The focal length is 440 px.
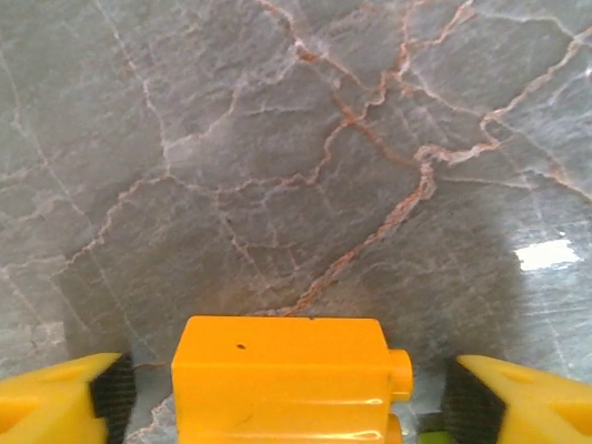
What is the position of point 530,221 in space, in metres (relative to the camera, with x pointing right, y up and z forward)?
(0.044, 0.000, 0.082)

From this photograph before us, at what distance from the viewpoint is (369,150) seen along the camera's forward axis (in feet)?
0.25

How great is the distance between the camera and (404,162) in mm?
78

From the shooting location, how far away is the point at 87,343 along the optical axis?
90mm

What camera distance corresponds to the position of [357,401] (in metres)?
0.08

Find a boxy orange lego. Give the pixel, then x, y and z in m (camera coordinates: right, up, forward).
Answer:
(289, 401), at (-0.001, -0.031, 0.075)

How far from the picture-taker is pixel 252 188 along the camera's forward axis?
79mm

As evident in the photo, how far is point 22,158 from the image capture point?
0.250ft

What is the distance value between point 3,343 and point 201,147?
61 millimetres

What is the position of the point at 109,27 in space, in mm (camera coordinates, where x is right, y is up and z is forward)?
(-30, 32, 69)

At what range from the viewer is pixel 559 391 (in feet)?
0.24

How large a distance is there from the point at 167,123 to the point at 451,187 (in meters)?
0.05

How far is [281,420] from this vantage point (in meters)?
0.08

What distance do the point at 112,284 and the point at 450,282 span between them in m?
0.07
